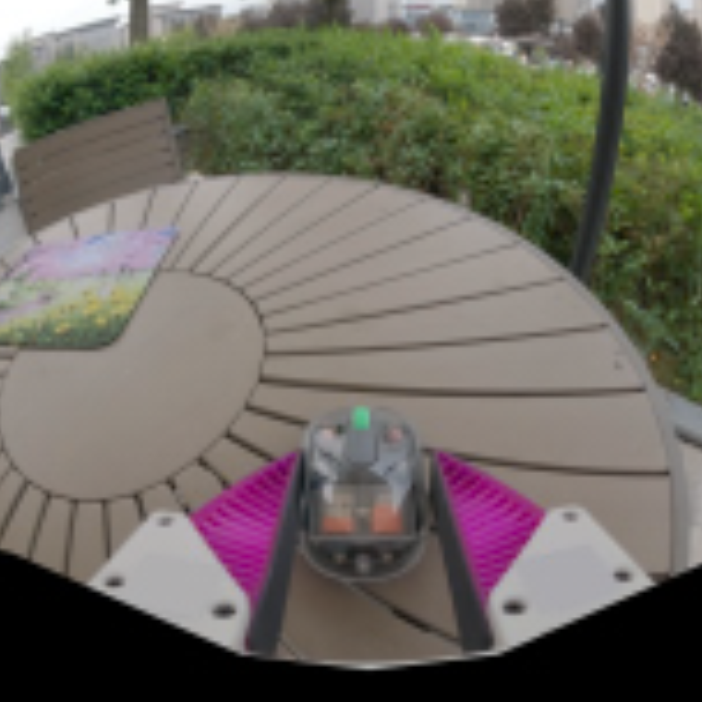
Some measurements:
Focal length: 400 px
Q: Please tell me the depth of the spot at pixel (630, 399) as seen from the camera. [cm] Return JSON.
A: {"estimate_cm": 24.1}
Q: Depth estimate for the spot at pixel (362, 635), please. [cm] Return JSON.
A: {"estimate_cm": 15.3}
Q: Straight-line distance, the spot at pixel (542, 293) to the spot at pixel (117, 251), in cm? Return JSON.
A: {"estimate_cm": 46.4}
Q: the spot at pixel (117, 251) or the spot at pixel (676, 316) nearer to camera
Return JSON.
A: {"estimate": "spot at pixel (117, 251)"}
Q: Need the closer of the spot at pixel (191, 66) and the spot at pixel (542, 293) to the camera. Return JSON.
A: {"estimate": "spot at pixel (542, 293)"}
